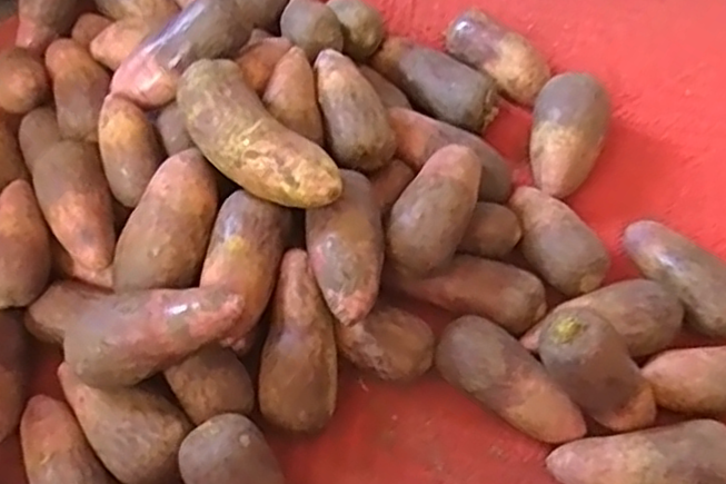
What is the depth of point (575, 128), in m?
0.806
